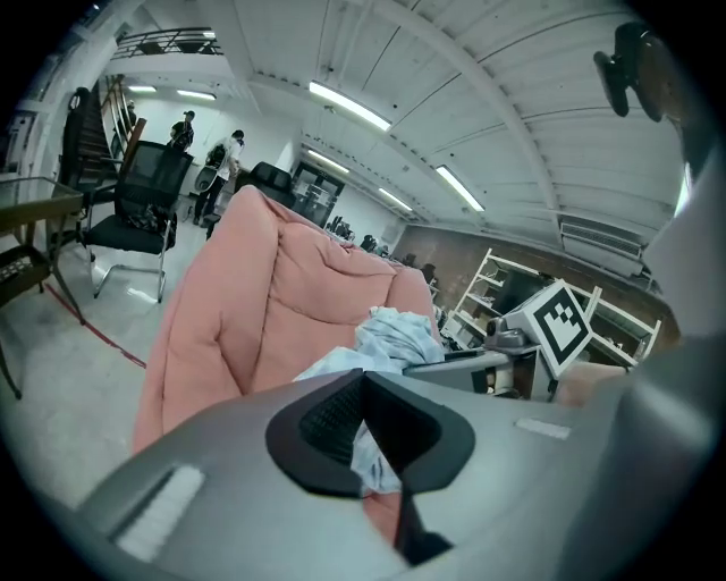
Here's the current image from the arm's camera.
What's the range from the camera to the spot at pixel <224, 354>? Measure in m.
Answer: 0.22
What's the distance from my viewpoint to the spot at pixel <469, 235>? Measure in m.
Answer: 4.10
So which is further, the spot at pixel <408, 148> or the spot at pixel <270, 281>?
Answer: spot at pixel <408, 148>
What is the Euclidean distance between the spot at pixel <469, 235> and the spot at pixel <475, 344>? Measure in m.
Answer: 2.87
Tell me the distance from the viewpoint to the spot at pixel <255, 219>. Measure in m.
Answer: 0.30
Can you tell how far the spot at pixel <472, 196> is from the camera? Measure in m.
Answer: 2.59
